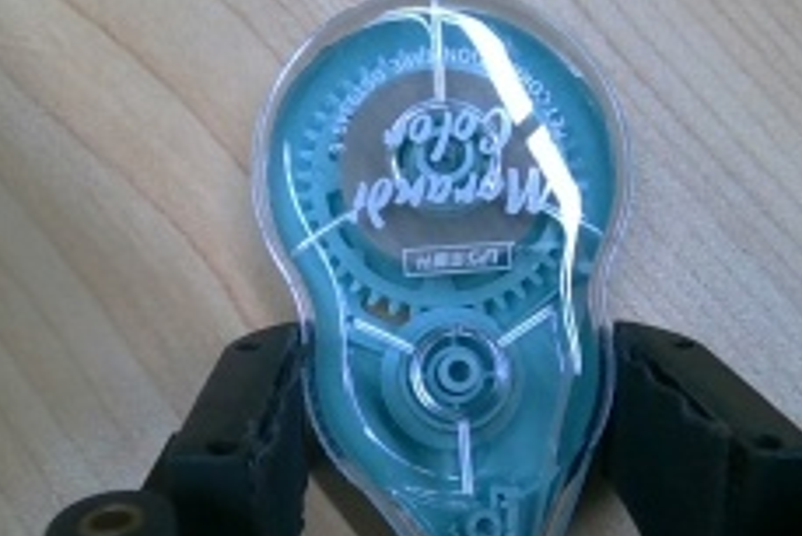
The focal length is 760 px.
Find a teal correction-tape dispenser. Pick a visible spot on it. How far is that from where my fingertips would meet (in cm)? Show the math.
Where the fingertips would meet: at (451, 369), depth ≈ 11.2 cm
Teal correction-tape dispenser: at (439, 180), depth ≈ 8.8 cm
Ahead = object depth - fingertip depth = 8.8 - 11.2 = -2.4 cm
Right of the fingertips ≈ -0.3 cm
Down from the fingertips ≈ -2.3 cm
Straight-line distance = √(ahead² + right² + down²) = √((-2.4)² + (-0.3)² + (-2.3)²) = 3.3 cm
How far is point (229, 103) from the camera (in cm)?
11.7
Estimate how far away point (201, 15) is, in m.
0.119
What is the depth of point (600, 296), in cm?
9.0
